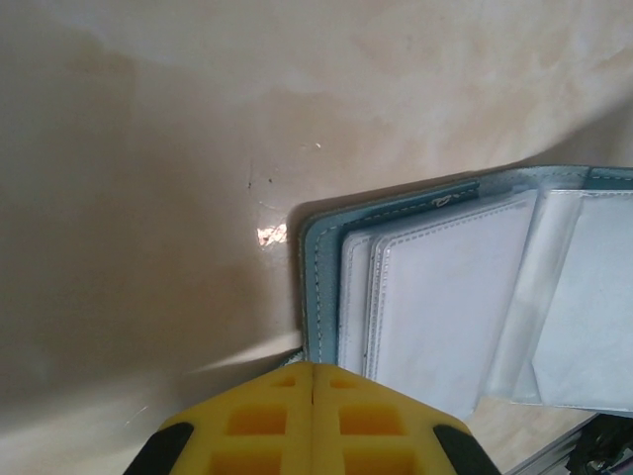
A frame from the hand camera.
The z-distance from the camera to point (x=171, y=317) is 86mm.
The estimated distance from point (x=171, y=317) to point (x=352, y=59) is 68mm.
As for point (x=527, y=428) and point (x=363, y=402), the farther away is point (x=527, y=428).
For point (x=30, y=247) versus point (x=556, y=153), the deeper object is point (x=556, y=153).
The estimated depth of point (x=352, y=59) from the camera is 81mm.
